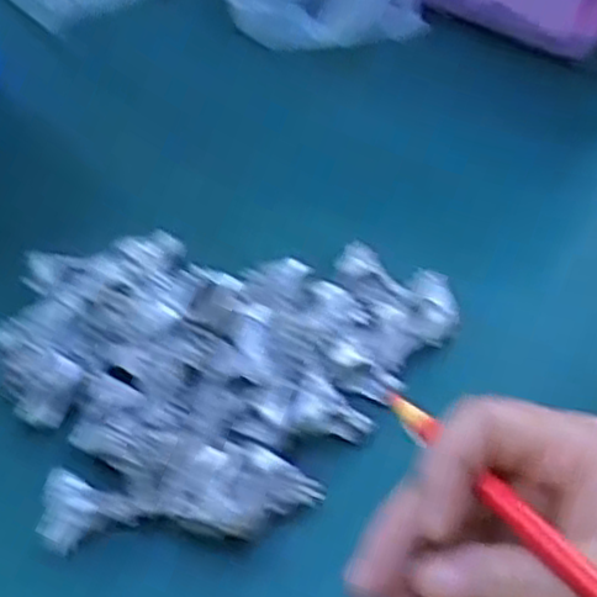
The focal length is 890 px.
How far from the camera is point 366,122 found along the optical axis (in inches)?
22.59

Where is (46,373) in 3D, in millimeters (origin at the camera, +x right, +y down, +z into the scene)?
(-117, 35, 408)

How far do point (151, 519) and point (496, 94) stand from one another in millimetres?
362

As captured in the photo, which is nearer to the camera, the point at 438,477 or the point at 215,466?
the point at 438,477

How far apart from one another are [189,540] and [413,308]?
167 millimetres

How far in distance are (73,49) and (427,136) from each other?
0.773 ft

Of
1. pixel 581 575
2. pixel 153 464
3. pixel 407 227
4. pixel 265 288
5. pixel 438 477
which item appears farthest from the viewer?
pixel 407 227

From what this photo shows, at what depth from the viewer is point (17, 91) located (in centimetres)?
56.3

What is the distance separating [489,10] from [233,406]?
0.342 meters

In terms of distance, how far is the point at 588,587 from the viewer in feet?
0.799

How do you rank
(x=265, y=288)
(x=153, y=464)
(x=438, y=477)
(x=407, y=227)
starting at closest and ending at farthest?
(x=438, y=477) → (x=153, y=464) → (x=265, y=288) → (x=407, y=227)

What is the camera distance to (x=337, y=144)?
569mm

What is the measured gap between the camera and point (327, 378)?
16.78 inches

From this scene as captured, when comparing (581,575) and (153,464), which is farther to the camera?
(153,464)

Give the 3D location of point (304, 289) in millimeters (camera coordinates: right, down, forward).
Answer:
(3, -5, 452)

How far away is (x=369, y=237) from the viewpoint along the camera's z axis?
57.3cm

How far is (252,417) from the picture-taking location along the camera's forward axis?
0.412 meters

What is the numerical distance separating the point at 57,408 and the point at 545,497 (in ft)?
0.751

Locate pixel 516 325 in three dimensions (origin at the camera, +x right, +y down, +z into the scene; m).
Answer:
(0.131, 0.016, 0.541)

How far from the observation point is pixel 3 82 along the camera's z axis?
22.11 inches

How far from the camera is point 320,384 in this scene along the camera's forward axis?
42.0cm

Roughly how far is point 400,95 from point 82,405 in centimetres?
29.7

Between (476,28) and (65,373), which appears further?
(476,28)
